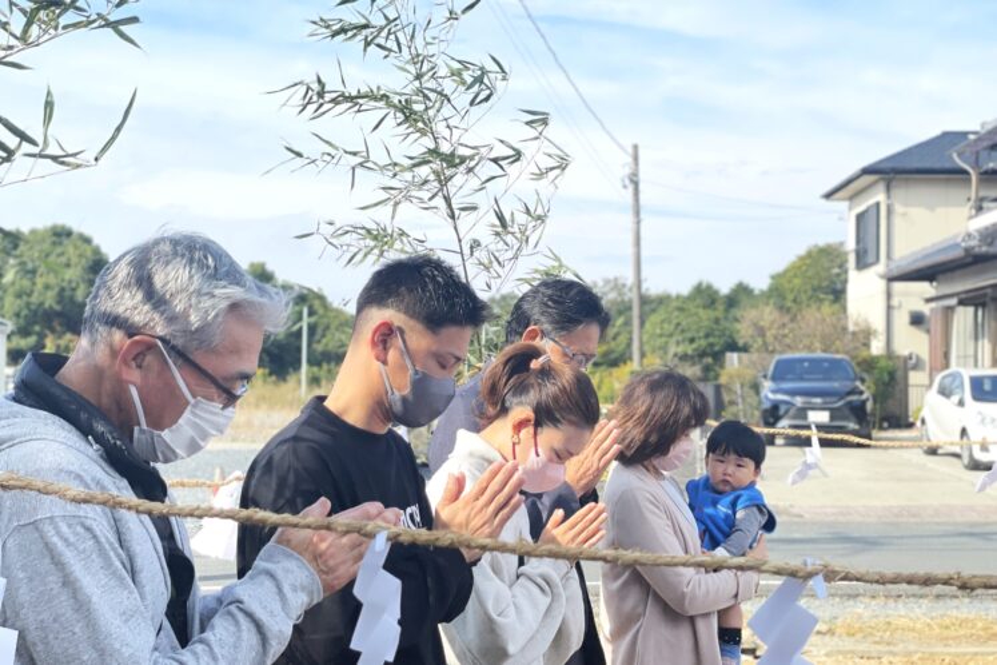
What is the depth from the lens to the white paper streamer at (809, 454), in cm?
683.2
